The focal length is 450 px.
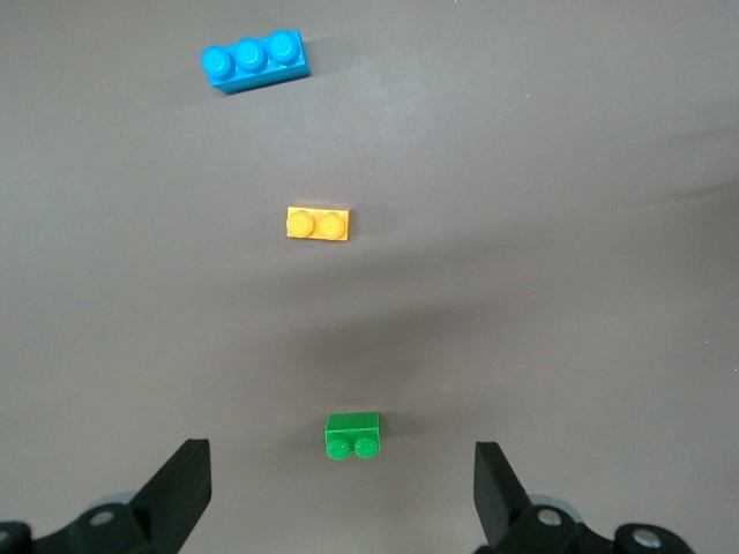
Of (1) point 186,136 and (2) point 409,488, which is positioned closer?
(1) point 186,136

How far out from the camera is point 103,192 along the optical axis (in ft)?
1.595

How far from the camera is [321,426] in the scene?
21.89 inches

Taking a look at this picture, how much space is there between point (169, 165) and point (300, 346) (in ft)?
0.814

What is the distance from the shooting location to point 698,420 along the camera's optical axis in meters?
0.557

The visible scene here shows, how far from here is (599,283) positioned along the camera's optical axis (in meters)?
0.513

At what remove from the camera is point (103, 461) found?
22.36 inches

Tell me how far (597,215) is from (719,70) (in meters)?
0.184

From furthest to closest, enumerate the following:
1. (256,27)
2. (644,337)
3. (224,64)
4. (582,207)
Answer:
1. (644,337)
2. (582,207)
3. (256,27)
4. (224,64)

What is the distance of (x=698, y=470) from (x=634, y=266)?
0.972ft

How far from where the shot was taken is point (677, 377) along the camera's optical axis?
542mm

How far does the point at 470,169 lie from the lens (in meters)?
0.482

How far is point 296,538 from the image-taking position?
59.9cm

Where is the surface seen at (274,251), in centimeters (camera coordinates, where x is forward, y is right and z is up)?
(50.3, -11.1, 3.5)

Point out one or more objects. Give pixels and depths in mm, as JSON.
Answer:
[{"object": "green brick", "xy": [353, 435], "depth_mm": 515}]

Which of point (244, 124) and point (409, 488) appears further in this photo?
point (409, 488)

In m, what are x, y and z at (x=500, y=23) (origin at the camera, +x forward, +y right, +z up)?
(0.448, 0.129, 0.261)

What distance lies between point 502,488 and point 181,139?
475 mm
